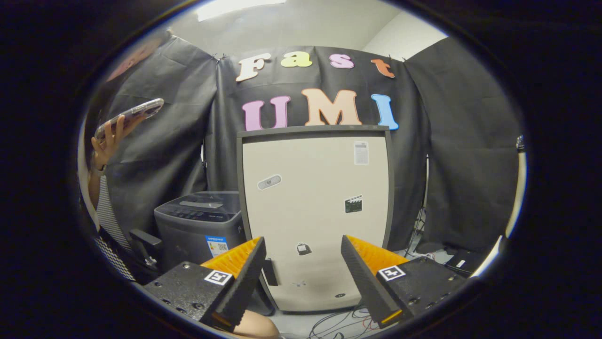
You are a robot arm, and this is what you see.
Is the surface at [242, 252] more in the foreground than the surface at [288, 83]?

Yes

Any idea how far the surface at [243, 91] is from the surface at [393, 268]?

937 millimetres

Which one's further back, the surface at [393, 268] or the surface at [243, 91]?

The surface at [243, 91]

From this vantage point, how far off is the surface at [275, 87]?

664 millimetres

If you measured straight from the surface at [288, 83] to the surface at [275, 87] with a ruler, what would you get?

72 millimetres

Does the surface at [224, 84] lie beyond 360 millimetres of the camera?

Yes

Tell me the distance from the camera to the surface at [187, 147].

625 millimetres

